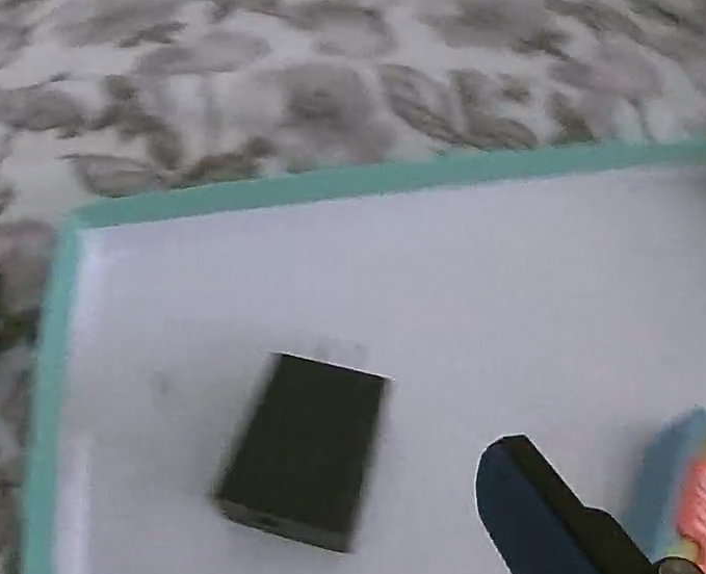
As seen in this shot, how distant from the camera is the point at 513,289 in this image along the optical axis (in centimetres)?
23.7

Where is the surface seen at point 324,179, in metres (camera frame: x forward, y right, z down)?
(0.231, -0.010, -0.039)

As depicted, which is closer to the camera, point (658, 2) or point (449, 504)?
point (449, 504)

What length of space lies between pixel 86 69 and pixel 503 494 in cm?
30.3

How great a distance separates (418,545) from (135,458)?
98 millimetres

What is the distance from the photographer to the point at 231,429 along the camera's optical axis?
20.8cm

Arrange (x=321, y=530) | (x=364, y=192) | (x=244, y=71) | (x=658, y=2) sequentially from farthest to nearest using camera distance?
(x=658, y=2), (x=244, y=71), (x=364, y=192), (x=321, y=530)

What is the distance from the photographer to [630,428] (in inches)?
8.25

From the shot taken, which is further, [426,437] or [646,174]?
[646,174]

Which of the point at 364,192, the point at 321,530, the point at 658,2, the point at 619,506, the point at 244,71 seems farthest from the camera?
the point at 658,2

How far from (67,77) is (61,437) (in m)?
0.20

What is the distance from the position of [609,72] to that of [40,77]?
306 mm

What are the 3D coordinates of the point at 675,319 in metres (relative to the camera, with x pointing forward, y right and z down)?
(0.232, 0.129, 0.014)

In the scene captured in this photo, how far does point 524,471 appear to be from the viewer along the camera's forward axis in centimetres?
9.5

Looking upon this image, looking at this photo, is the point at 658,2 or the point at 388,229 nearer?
the point at 388,229

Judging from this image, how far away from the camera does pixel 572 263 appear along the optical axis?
24.4 centimetres

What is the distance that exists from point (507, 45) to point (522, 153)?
109mm

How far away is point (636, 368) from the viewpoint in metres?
0.22

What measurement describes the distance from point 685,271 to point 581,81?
0.375ft

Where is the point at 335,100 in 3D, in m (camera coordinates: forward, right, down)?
(0.283, -0.006, -0.084)

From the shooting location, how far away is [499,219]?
0.829 feet

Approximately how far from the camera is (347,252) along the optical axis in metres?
0.24

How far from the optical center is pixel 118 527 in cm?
18.9
